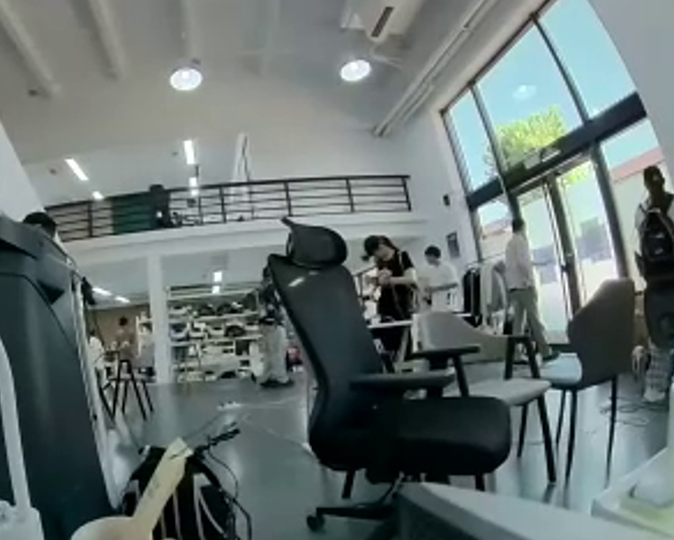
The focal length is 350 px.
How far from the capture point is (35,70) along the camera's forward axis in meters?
3.982

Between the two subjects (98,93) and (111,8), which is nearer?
(111,8)

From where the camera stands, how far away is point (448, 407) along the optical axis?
1.104 m

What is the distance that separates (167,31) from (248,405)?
5753mm

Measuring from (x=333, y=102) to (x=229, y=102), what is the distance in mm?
1923

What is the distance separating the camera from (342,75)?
5.744 meters

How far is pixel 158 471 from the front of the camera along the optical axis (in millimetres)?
269

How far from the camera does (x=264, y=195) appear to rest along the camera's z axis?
621.1 cm

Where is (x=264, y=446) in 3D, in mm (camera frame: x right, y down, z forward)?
(-431, 1199, 2171)

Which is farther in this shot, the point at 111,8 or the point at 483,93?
the point at 483,93

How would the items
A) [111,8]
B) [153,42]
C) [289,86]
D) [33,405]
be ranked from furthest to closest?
[289,86] → [153,42] → [111,8] → [33,405]

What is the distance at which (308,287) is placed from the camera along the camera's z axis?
1.131m

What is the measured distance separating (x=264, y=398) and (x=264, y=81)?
17.674 ft

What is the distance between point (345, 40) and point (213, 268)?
14.649 feet

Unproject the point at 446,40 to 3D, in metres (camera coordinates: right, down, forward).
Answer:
(1.748, -3.227, 4.907)

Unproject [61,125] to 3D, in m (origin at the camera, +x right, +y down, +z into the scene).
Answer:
(-4.506, -2.772, 4.643)

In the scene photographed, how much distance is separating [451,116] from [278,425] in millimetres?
5933

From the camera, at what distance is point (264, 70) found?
5.877 m

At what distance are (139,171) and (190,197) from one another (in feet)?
3.457

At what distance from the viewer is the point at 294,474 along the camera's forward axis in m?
1.690

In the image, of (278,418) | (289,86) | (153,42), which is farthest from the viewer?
(289,86)

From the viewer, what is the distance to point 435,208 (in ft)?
21.811

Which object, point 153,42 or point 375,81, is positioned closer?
point 153,42
